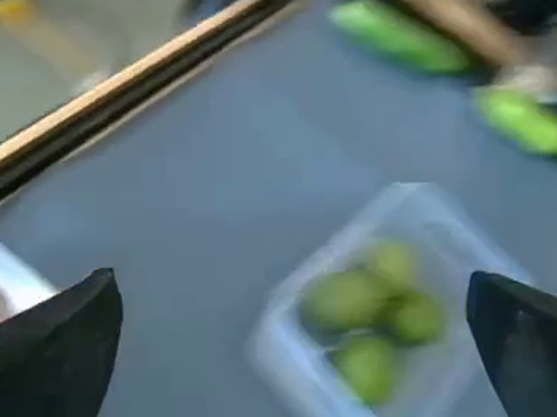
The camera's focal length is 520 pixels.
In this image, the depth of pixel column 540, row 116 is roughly 653 millimeters.
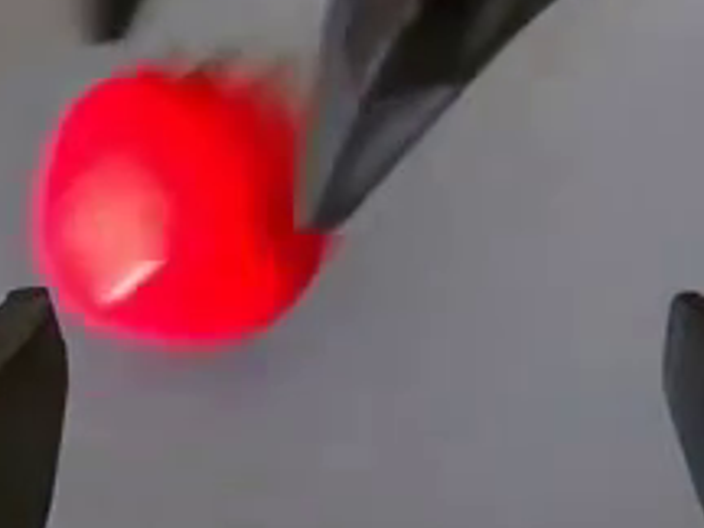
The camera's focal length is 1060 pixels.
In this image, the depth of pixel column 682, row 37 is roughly 333 millimeters.
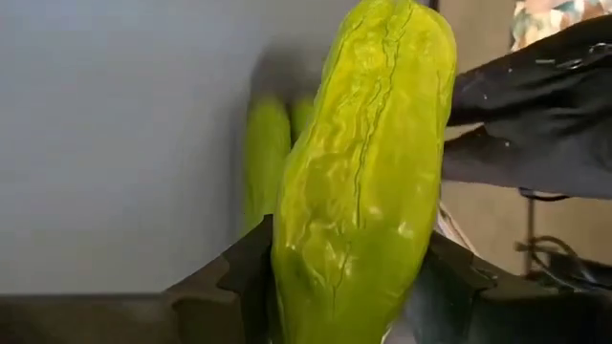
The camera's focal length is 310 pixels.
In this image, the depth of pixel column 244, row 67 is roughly 250 millimeters.
